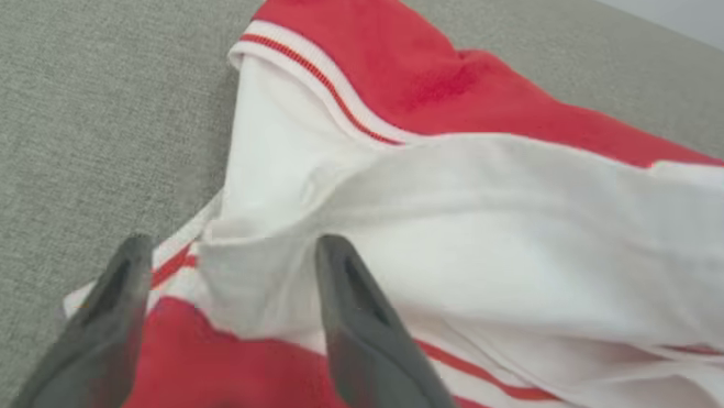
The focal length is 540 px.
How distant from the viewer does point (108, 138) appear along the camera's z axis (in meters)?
0.145

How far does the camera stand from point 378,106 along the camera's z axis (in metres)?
0.166

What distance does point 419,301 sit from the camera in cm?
12.2

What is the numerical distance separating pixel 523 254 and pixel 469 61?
8.4 centimetres

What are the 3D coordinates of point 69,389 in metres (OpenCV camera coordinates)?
(-0.038, 0.025, 0.064)

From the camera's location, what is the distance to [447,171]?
12.3 centimetres

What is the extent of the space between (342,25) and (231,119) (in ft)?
0.144

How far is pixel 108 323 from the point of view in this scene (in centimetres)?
7.5

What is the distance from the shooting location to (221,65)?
0.182m

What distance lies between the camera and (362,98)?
0.530ft

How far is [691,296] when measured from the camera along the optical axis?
12.4cm

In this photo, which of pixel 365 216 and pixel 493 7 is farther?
pixel 493 7

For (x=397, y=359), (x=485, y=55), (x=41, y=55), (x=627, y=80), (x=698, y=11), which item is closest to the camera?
(x=397, y=359)

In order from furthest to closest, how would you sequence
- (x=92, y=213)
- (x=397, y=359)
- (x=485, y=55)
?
(x=485, y=55) > (x=92, y=213) > (x=397, y=359)

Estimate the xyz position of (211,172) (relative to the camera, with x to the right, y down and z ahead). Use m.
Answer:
(-0.043, -0.009, 0.151)

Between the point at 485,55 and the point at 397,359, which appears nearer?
the point at 397,359

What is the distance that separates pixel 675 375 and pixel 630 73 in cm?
19.5

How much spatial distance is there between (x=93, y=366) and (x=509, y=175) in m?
0.091

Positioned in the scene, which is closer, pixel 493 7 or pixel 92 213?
pixel 92 213

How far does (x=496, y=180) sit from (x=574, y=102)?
0.136 m

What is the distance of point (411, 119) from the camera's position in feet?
0.565

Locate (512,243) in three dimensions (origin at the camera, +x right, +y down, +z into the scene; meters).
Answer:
(0.031, 0.008, 0.126)

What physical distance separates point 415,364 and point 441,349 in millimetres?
55
